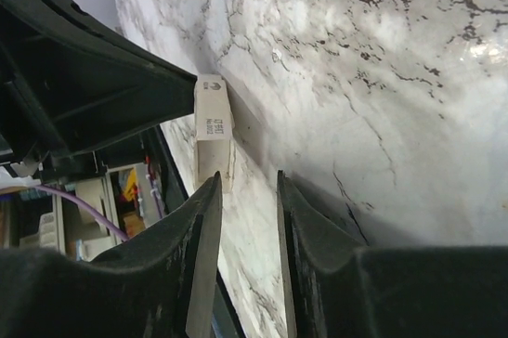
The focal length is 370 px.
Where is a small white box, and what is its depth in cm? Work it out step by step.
Location: (213, 149)
Endpoints: (196, 134), (231, 134)
Size in pixels = 231 - 196 = 35 px
Physical size: about 1.5 cm
Distance = focal length * physical size / size in pixels = 370 * 1.5 / 35 = 15.9 cm
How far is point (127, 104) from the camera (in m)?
0.19
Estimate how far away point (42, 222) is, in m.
2.47
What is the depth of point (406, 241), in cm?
9.4
